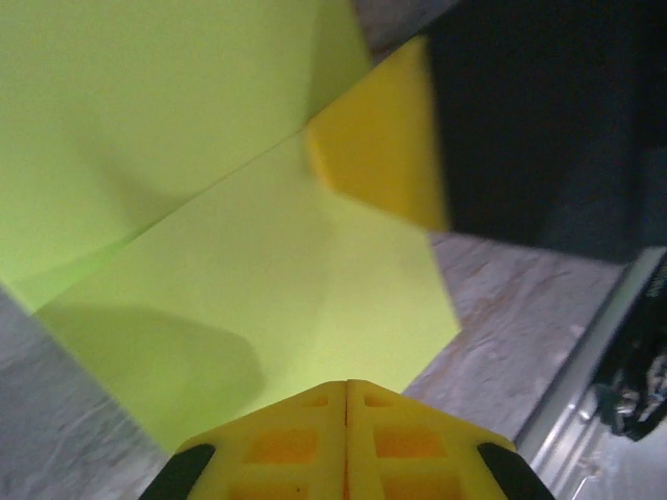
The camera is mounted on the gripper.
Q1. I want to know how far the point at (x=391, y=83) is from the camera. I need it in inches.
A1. about 2.8 inches

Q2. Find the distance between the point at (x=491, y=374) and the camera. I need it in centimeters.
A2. about 17.7 centimeters

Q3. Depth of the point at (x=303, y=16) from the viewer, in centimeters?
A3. about 9.5 centimeters

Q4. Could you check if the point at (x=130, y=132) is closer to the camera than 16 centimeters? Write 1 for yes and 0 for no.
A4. 1

